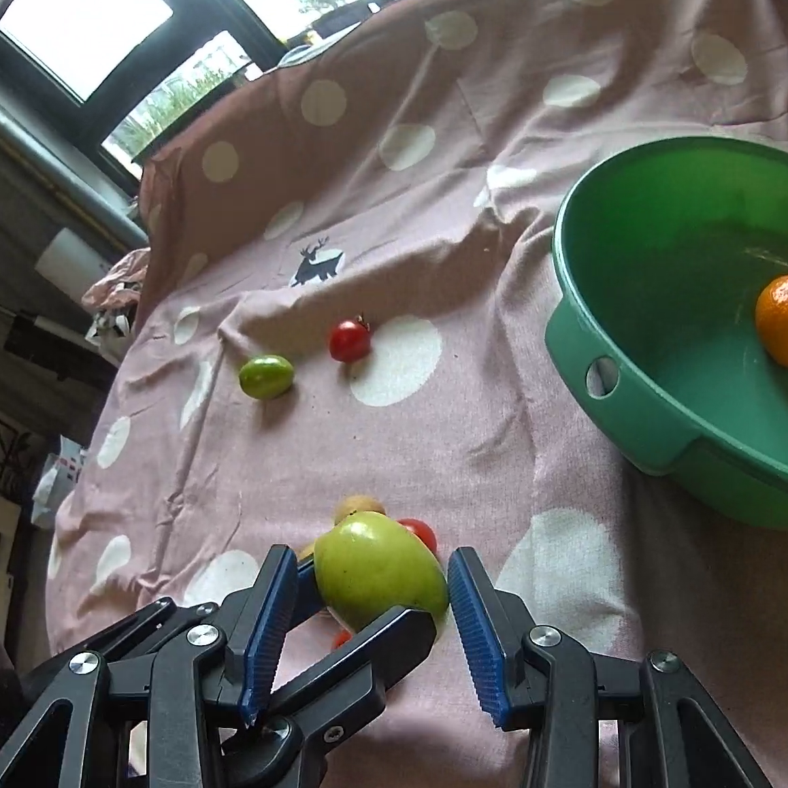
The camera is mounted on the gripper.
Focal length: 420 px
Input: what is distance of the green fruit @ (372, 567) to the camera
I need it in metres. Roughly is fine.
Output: 0.11 metres
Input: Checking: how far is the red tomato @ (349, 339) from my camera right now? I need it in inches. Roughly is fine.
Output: 11 inches
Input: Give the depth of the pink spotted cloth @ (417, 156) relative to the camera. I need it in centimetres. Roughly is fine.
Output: 37 centimetres
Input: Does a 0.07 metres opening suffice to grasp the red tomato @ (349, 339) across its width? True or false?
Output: true
